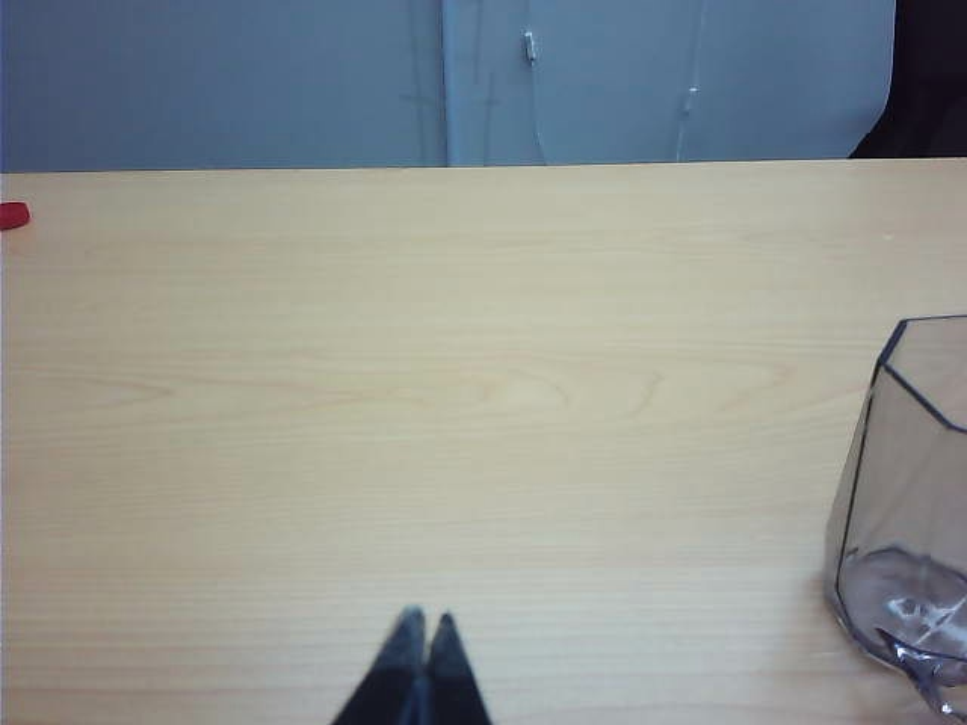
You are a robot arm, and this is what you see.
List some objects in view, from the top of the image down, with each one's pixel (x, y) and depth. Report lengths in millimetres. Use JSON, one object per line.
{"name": "red object", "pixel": [12, 215], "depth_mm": 560}
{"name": "clear plastic container", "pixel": [896, 580], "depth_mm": 211}

